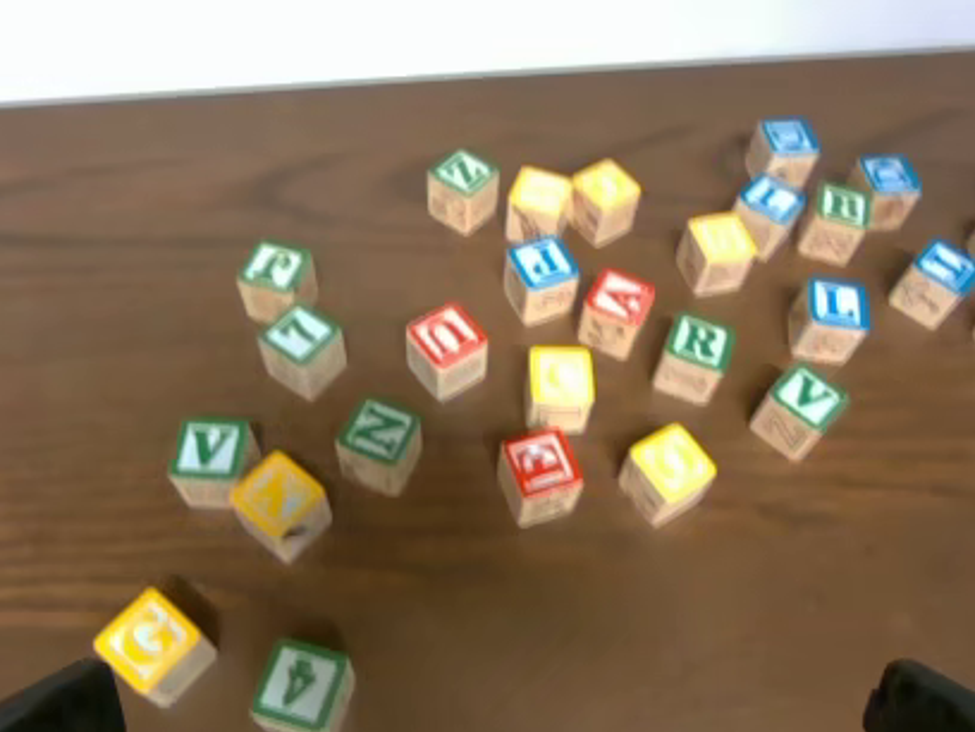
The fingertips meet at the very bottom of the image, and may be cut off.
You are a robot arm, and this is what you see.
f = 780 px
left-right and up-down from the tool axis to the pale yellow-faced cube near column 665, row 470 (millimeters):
right by 80 / down by 97
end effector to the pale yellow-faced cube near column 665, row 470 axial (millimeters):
236
